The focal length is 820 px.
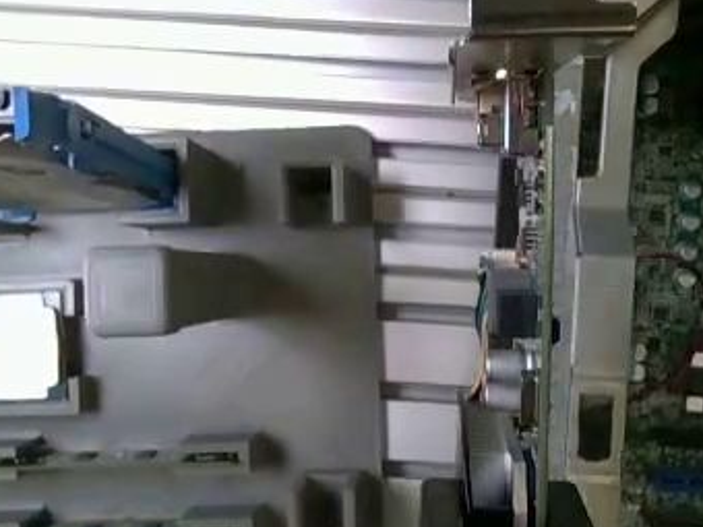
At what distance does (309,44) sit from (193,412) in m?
0.192

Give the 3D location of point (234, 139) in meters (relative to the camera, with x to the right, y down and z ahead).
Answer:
(-0.057, -0.061, 0.413)

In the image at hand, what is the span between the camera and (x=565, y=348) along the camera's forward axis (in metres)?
0.235

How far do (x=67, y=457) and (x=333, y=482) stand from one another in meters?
0.130

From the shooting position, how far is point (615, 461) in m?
0.227

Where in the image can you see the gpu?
(507, 325)

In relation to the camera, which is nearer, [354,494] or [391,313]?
[354,494]

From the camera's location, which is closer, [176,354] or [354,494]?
[354,494]

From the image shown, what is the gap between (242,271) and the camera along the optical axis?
40.7 cm

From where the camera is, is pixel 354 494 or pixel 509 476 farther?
pixel 354 494

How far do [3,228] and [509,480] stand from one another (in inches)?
12.97

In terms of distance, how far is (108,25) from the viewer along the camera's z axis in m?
0.429

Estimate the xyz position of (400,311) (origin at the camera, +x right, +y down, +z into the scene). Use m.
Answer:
(0.025, 0.024, 0.408)

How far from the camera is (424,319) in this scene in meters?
0.405

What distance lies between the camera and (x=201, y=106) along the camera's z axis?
0.423 m

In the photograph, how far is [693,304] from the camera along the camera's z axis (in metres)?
0.369

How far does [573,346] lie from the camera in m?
0.229

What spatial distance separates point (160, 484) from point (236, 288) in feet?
0.345
